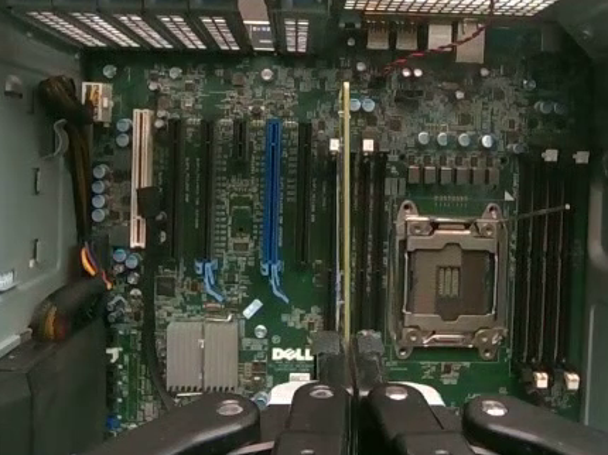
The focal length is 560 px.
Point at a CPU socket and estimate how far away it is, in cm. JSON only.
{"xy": [447, 284], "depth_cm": 35.9}
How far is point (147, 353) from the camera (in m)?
0.351
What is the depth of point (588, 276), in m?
0.362
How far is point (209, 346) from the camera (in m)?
0.349
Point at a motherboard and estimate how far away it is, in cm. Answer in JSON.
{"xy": [318, 187], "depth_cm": 35.8}
